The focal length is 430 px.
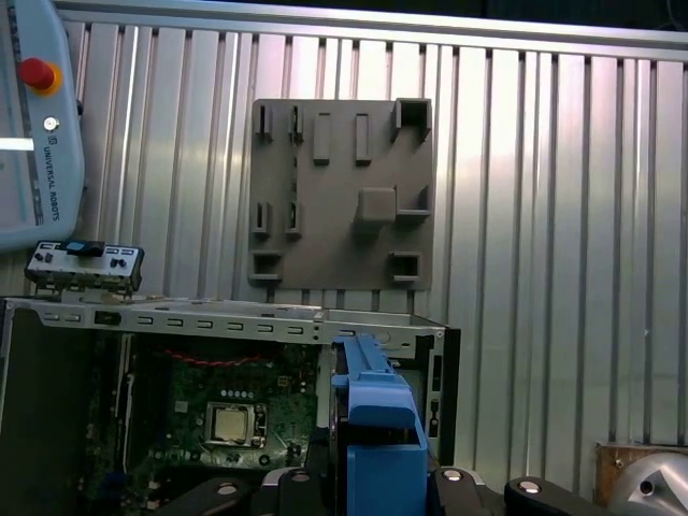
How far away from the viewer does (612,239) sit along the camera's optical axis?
493 millimetres

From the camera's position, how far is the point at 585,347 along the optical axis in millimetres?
486

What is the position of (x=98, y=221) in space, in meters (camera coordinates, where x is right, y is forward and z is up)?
(-0.282, 0.484, 0.048)

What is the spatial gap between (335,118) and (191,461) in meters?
0.408

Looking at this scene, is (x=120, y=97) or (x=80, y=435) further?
(x=120, y=97)

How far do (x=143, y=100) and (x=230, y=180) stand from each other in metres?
0.141

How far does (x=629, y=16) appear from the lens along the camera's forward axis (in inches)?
53.89

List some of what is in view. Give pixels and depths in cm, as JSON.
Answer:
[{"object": "pendant", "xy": [38, 118], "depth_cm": 45.0}]

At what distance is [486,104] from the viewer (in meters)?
0.501

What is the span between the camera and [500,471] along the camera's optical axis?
47.6 centimetres

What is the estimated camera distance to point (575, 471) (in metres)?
0.477

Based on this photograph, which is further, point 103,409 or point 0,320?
point 103,409

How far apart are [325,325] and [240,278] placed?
204 millimetres

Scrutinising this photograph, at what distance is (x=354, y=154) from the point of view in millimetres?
483

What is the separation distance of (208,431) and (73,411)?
0.134m

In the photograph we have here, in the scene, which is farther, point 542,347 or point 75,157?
point 542,347

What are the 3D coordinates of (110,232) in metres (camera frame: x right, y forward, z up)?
(-0.268, 0.483, 0.035)

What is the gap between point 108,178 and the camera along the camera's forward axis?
0.487 m
